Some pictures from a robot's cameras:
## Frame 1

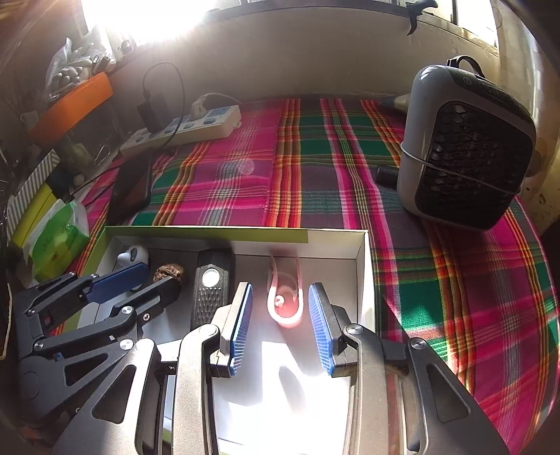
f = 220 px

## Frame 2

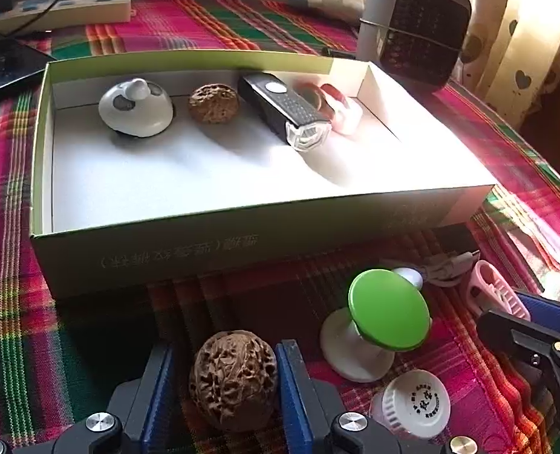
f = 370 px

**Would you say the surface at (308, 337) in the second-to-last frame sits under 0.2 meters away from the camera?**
yes

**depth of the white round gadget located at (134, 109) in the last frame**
0.186 meters

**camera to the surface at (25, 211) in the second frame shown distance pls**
0.142 meters

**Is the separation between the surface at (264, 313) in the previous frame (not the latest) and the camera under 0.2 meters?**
yes

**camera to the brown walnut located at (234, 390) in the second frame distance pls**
0.100 meters

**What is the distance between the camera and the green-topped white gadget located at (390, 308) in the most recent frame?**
0.123 meters

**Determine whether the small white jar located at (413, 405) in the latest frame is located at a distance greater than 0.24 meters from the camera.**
no

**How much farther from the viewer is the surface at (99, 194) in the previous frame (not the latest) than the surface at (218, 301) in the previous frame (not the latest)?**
0.159 meters

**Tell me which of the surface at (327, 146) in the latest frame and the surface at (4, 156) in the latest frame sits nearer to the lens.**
the surface at (4, 156) in the latest frame

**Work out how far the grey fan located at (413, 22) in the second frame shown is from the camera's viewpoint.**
0.305 meters

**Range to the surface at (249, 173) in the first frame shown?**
0.227 meters

